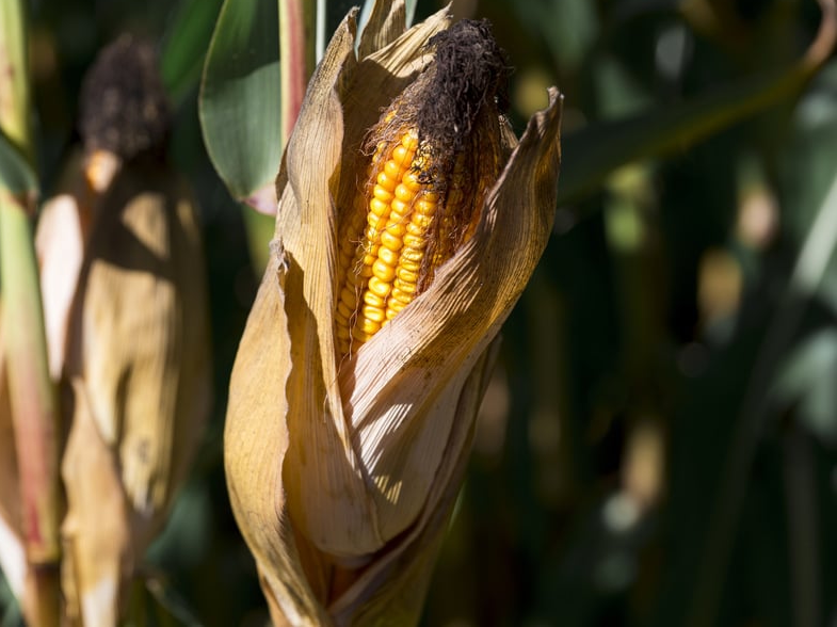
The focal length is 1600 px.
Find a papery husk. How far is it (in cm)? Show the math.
Position in the image: (109, 348)
Edges: (79, 621), (143, 45)
Apparent size = sqrt((143 - 79)^2 + (621 - 45)^2) = 580 px
Actual size ≈ 20.0 cm
Depth = focal length * actual size / apparent size = 1600 * 20.0 / 580 = 55.2 cm
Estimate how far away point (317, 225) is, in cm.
42.9
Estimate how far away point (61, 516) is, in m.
0.541
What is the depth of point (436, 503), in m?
0.472
